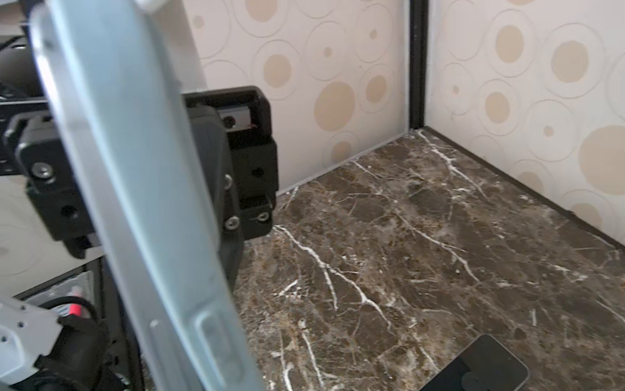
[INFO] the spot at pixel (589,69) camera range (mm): 523
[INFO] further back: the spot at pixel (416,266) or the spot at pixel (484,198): spot at pixel (484,198)
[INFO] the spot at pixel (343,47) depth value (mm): 753
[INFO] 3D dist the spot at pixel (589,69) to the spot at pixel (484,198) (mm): 240
